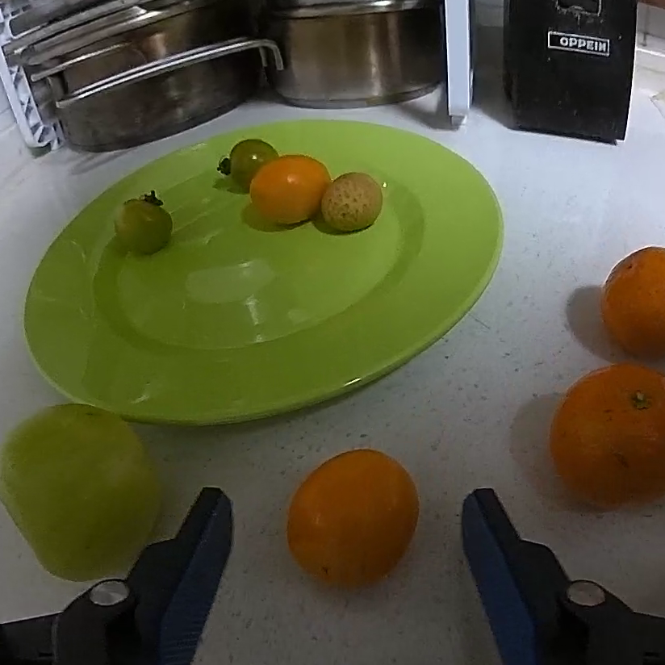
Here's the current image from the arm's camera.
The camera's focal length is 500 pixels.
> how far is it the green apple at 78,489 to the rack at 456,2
That's roughly 11.7 inches.
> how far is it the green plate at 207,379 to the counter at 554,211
That's roughly 7.4 inches.
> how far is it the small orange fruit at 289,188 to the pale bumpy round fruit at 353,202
That's roughly 1.2 inches.
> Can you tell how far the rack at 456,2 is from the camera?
The depth is 8.8 inches.
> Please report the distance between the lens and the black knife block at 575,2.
8.8 inches or so.
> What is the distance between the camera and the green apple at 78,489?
I'd estimate 4.3 inches.
